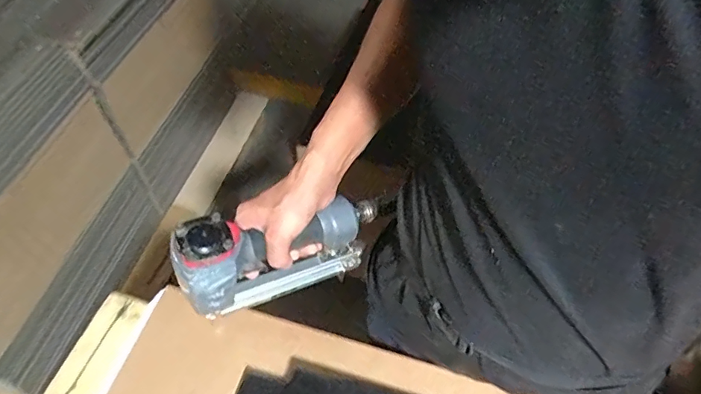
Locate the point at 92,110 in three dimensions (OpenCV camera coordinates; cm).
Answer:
(-58.7, -19.7, 108.4)

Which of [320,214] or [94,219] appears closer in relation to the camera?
[320,214]

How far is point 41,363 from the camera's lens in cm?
110.6

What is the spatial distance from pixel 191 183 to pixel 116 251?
326mm

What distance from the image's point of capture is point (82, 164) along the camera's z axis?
1.109 metres

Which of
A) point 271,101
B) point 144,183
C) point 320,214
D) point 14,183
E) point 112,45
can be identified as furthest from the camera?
point 271,101

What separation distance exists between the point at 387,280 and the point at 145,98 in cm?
98.7

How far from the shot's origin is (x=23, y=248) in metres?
1.005

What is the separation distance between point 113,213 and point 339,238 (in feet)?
3.067

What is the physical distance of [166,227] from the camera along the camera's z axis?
1.455 m

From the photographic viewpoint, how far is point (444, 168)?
12.80 inches

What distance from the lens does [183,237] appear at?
0.457 metres

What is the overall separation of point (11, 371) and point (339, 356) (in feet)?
2.870

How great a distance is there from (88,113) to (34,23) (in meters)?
0.247

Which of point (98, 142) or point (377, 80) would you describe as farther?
point (98, 142)

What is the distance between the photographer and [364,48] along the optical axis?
1.602ft

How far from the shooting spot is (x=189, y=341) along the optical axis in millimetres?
582

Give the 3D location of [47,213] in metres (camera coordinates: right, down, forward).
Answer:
(-0.665, 0.037, 1.047)

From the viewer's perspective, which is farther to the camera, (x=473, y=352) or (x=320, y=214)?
(x=320, y=214)

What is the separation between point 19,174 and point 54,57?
244mm

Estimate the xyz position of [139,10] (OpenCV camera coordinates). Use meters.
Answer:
(-0.500, -0.443, 1.133)

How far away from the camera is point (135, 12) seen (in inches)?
43.83

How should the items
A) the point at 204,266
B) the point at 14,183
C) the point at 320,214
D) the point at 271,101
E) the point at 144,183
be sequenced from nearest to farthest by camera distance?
the point at 204,266 → the point at 320,214 → the point at 14,183 → the point at 144,183 → the point at 271,101
